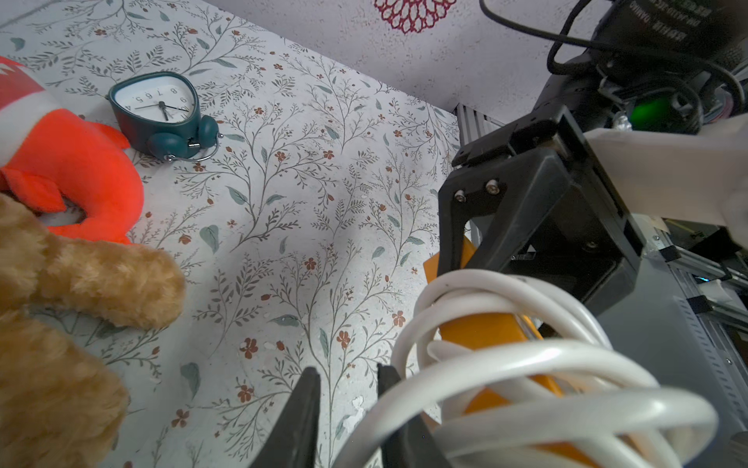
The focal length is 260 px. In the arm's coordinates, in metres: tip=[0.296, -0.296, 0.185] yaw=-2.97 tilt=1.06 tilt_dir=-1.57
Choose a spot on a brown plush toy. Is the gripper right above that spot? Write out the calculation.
Brown plush toy: at (63, 397)
Where the gripper would land: (301, 397)
Error right in the picture: about -0.149 m
Error up in the picture: about -0.003 m
Picture right, in the arm's axes = (cos(yaw), sin(yaw)) = (cos(-2.97), sin(-2.97)) = (-0.985, -0.171)
Picture up, in the arm's axes = (-sin(yaw), cos(yaw)) = (0.171, -0.985)
Move = error right * picture right + error up * picture up = -0.149 * (-0.985, -0.171) + (-0.003) * (0.171, -0.985) = (0.146, 0.028) m
Target = tip + move = (0.296, -0.296) + (0.146, 0.028) = (0.442, -0.268) m
Distance to move = sqrt(0.146^2 + 0.028^2) = 0.149 m
Lined up (within 0.02 m)? 0.149 >= 0.02, so no
